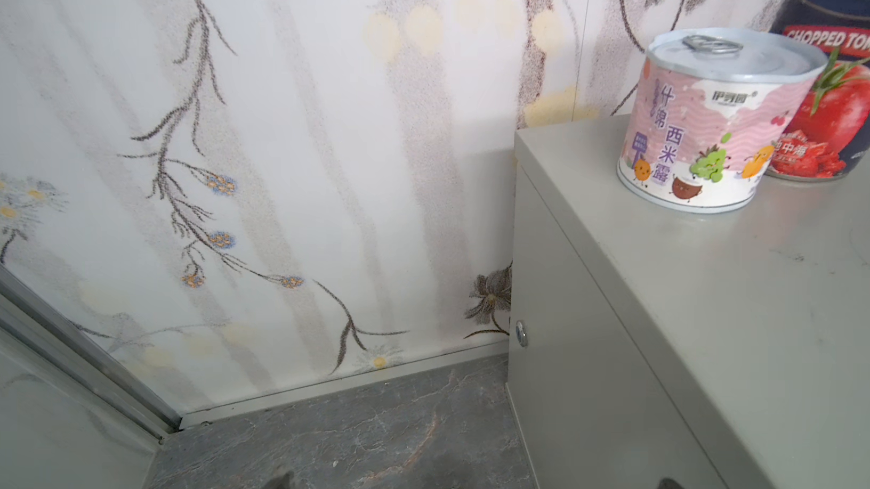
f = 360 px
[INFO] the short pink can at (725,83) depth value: 15 centimeters
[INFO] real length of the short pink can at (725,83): 9 centimeters
